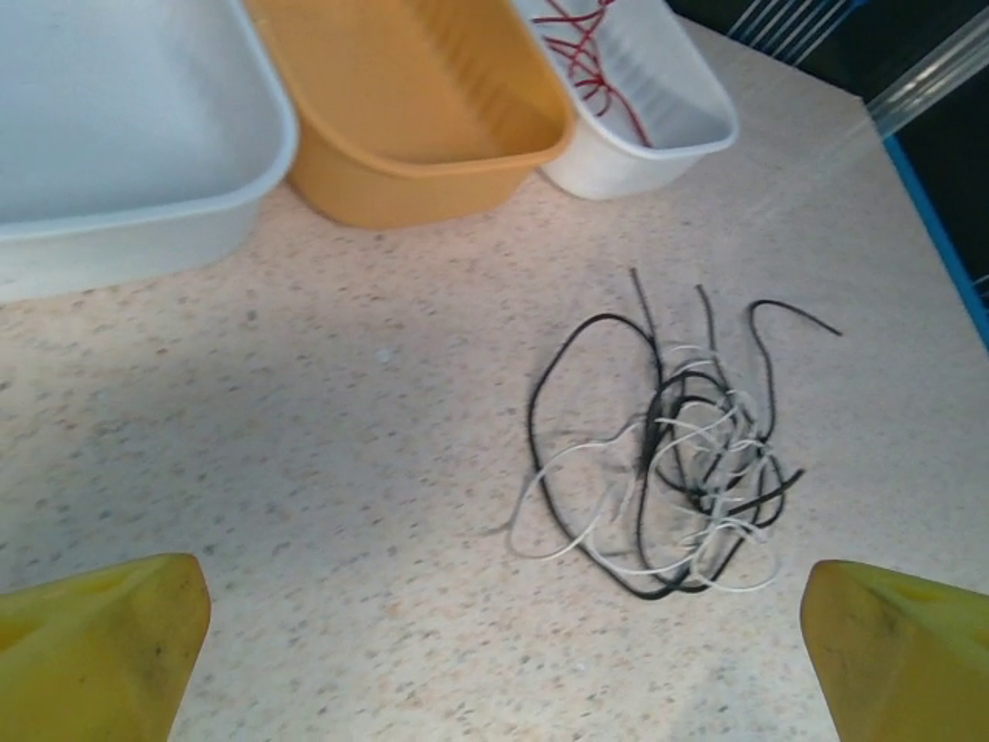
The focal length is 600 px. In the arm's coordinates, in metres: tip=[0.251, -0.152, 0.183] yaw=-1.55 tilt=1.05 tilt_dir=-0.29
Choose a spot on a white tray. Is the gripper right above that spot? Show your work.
White tray: at (149, 135)
Where the gripper would land: (290, 652)
Offset right in the picture ≈ -0.105 m
Offset up in the picture ≈ 0.220 m
Picture right, in the arm's axes = (cos(yaw), sin(yaw)) = (cos(-1.55), sin(-1.55)) = (0.021, -1.000)
Picture up, in the arm's axes = (-sin(yaw), cos(yaw)) = (1.000, 0.021)
Move = offset right × picture right + offset up × picture up = -0.105 × (0.021, -1.000) + 0.220 × (1.000, 0.021) = (0.218, 0.110) m
Target = tip + move = (0.251, -0.152) + (0.218, 0.110) = (0.469, -0.042) m
Length of the move = √(0.218² + 0.110²) = 0.244 m
Lined up (within 0.02 m)? 0.244 ≥ 0.02, so no
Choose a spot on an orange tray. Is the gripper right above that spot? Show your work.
Orange tray: at (430, 101)
Where the gripper would land: (290, 652)
Offset right in the picture ≈ 0.031 m
Offset up in the picture ≈ 0.320 m
Picture right, in the arm's axes = (cos(yaw), sin(yaw)) = (cos(-1.55), sin(-1.55)) = (0.021, -1.000)
Picture up, in the arm's axes = (-sin(yaw), cos(yaw)) = (1.000, 0.021)
Move = offset right × picture right + offset up × picture up = 0.031 × (0.021, -1.000) + 0.320 × (1.000, 0.021) = (0.321, -0.024) m
Target = tip + move = (0.251, -0.152) + (0.321, -0.024) = (0.572, -0.176) m
Length of the move = √(0.321² + (-0.024)²) = 0.322 m
Lined up (within 0.02 m)? 0.322 ≥ 0.02, so no
